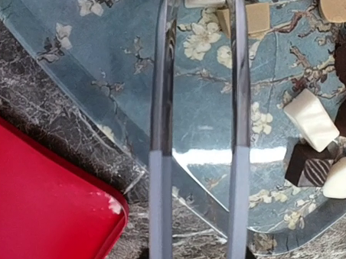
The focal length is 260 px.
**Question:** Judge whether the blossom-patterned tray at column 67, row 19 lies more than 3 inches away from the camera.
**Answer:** Yes.

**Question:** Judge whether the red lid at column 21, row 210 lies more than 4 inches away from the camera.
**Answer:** Yes.

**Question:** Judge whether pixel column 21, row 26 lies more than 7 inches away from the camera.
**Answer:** No.

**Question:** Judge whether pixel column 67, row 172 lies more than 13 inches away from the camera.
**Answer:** No.

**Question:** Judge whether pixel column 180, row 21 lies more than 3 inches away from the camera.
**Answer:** Yes.

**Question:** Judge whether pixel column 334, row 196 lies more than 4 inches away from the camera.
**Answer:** Yes.

